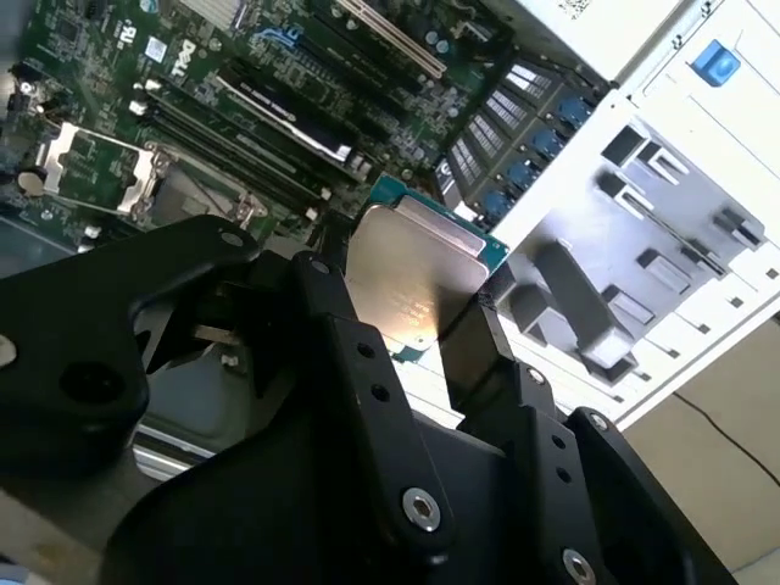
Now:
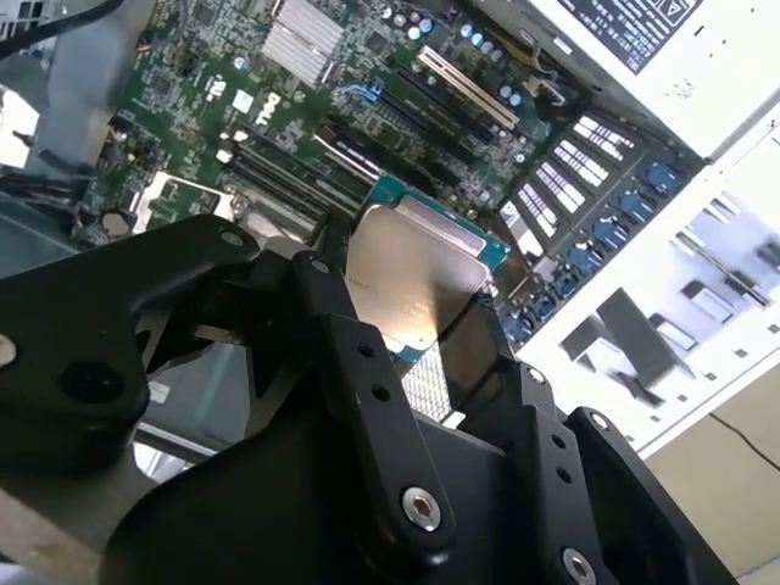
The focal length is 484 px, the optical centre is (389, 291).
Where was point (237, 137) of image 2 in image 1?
[147, 86]
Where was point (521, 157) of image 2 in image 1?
[454, 112]
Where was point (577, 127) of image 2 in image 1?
[509, 76]
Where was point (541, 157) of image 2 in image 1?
[475, 111]
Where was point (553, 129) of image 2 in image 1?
[486, 80]
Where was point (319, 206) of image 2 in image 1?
[246, 165]
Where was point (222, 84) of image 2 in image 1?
[132, 30]
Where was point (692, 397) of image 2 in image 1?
[656, 376]
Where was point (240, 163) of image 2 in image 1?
[158, 118]
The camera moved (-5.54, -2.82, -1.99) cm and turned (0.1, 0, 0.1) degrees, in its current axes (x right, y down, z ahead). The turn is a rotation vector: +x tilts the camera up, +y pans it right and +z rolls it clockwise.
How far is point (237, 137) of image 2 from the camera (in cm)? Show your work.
Match in image 1: (147, 86)
Lens distortion: small
Without the rotation = (147, 86) rotated by (-0.1, 0, -0.1) degrees = (147, 87)
Shift in x = 147 − 237 = -90 px
Pixels from centre = 147 − 389 = -242 px
Depth = (focal length × move right − pixels from centre × move ahead) ÷ shift = (484 × (-5.54) − (-242) × (-1.99)) ÷ (-90) = (-2681.36 − 481.58) ÷ (-90) = -3162.94 ÷ (-90) = 35.1 cm
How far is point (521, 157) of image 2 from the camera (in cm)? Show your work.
Match in image 1: (454, 112)
Lens distortion: small
Without the rotation = (454, 112) rotated by (-0.1, 0, -0.1) degrees = (454, 113)
Shift in x = 454 − 521 = -67 px
Pixels from centre = 454 − 389 = 65 px
Depth = (focal length × move right − pixels from centre × move ahead) ÷ shift = (484 × (-5.54) − 65 × (-1.99)) ÷ (-67) = (-2681.36 − (-129.35)) ÷ (-67) = -2552.01 ÷ (-67) = 38.1 cm
